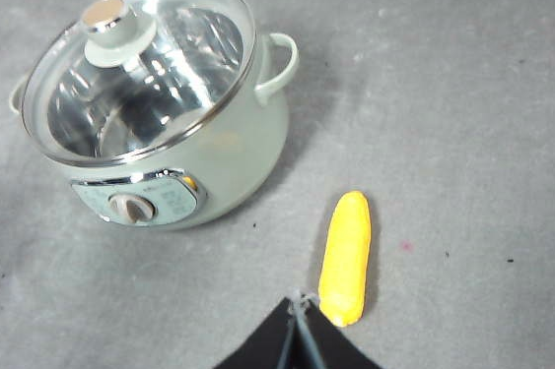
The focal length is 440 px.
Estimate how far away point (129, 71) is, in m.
0.504
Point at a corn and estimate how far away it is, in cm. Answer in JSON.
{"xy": [347, 256], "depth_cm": 39.5}
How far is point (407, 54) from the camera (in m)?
0.539
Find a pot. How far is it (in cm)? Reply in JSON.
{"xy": [189, 164], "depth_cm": 38.5}
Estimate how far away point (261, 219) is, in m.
0.472
